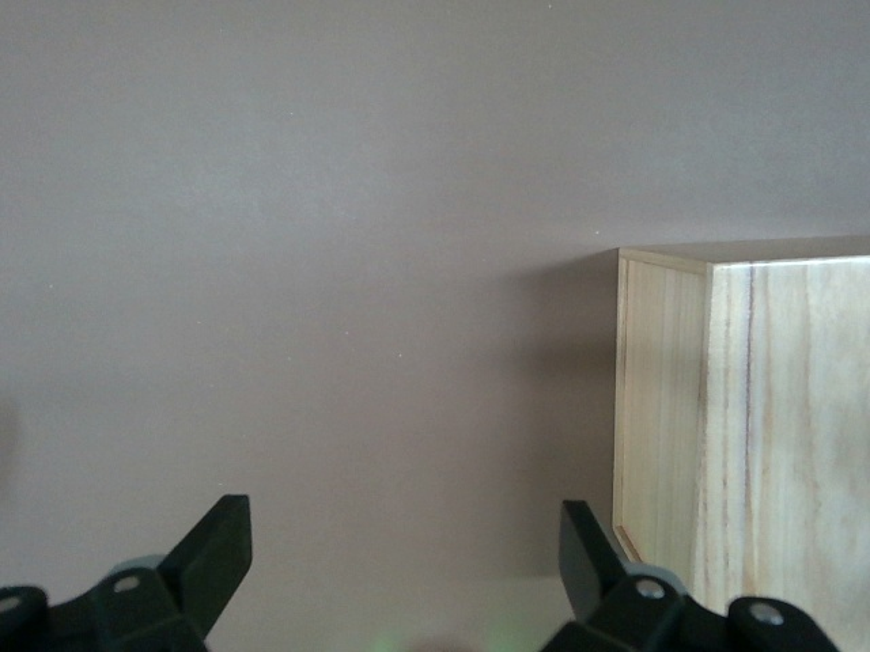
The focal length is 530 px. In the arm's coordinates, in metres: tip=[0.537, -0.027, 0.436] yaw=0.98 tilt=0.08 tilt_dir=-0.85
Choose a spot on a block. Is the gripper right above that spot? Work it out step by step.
Block: pixel (741, 478)
Where the gripper would land: (438, 321)
Offset right in the picture ≈ 0.240 m
Offset up in the picture ≈ -0.096 m
Picture right, in the arm's axes = (cos(yaw), sin(yaw)) = (cos(0.98), sin(0.98)) = (0.557, 0.830)
Picture up, in the arm's axes = (-sin(yaw), cos(yaw)) = (-0.830, 0.557)
Move = offset right * picture right + offset up * picture up = 0.240 * (0.557, 0.830) + (-0.096) * (-0.830, 0.557) = (0.213, 0.146) m
Goal = tip + move = (0.537, -0.027) + (0.213, 0.146) = (0.750, 0.119) m
Length of the move = sqrt(0.213^2 + 0.146^2) = 0.258 m
Lined up (within 0.02 m)? 0.258 >= 0.02, so no
